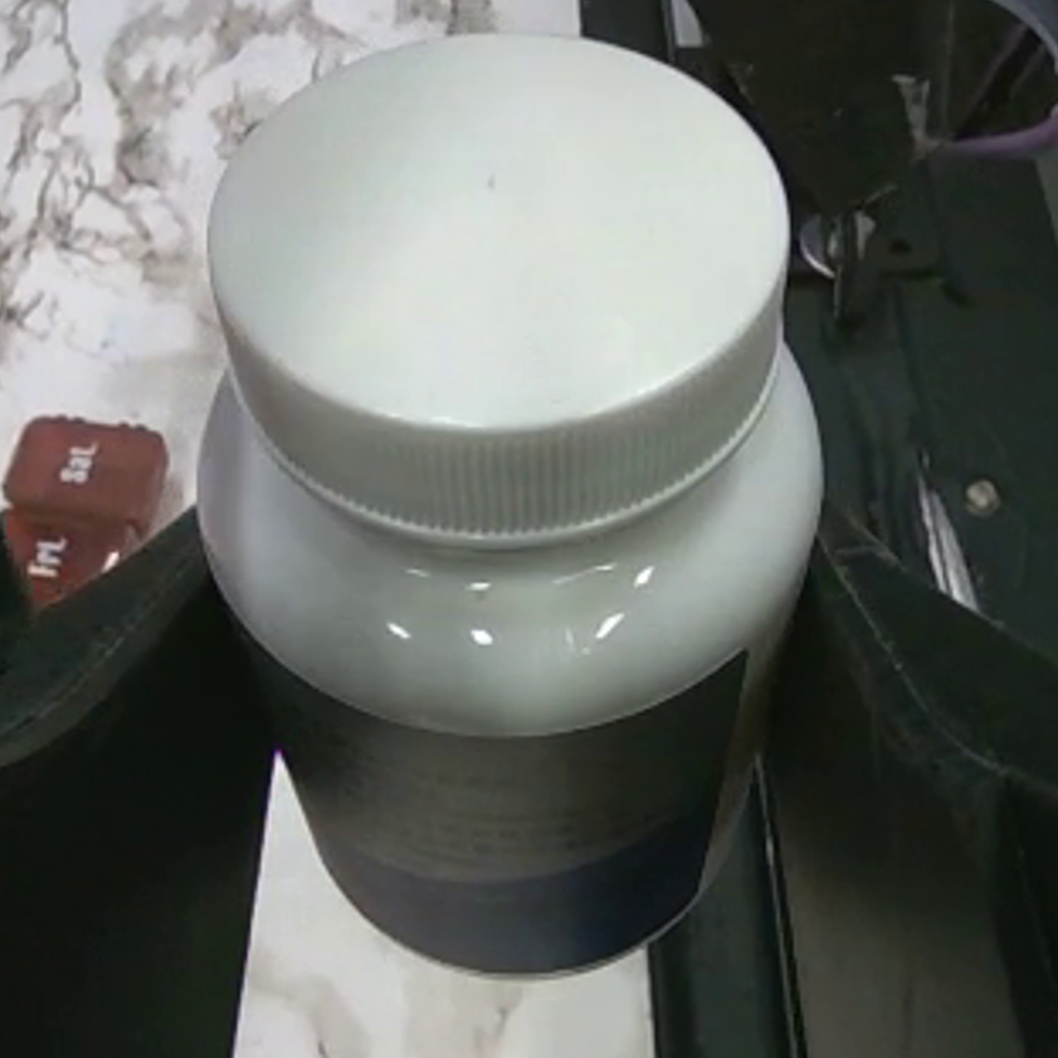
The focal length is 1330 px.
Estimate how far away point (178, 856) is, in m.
0.10
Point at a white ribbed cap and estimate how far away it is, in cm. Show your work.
Position in the image: (496, 252)
Opposite edges: (215, 289), (781, 289)
Size in pixels = 781 - 215 = 566 px
True size ~ 3.5 cm
Distance = focal length * true size / size in pixels = 1330 * 3.5 / 566 = 8.2 cm
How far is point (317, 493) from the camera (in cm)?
8.6
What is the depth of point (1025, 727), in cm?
7.8
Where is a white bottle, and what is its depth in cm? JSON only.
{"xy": [513, 449], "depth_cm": 7.8}
